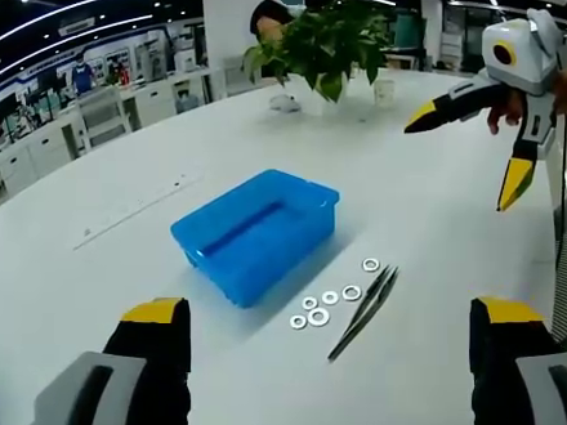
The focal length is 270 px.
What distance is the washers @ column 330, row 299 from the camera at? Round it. 10 in.
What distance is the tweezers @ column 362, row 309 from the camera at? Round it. 9 in.
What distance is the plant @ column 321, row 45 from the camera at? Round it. 20 in.
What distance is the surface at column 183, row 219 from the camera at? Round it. 12 in.
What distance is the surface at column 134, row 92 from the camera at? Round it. 81 in.
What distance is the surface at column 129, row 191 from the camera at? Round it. 19 in.
